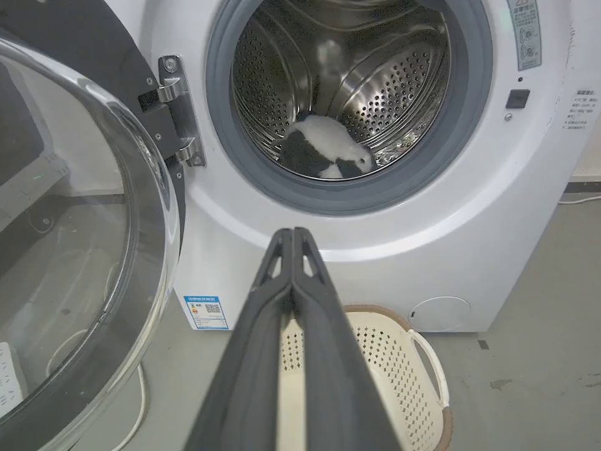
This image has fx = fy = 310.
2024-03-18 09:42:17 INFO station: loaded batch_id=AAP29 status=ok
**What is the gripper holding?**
Nothing

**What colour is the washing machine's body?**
White

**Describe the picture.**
A gripper points towards an open front-loading washing machine with a black and white plush-looking item in its drum and a pale perforated basket on the grey floor in front.

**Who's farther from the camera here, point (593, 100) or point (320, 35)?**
point (320, 35)

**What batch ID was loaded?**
The batch ID was AAP29.

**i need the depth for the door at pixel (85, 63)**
9.5 inches

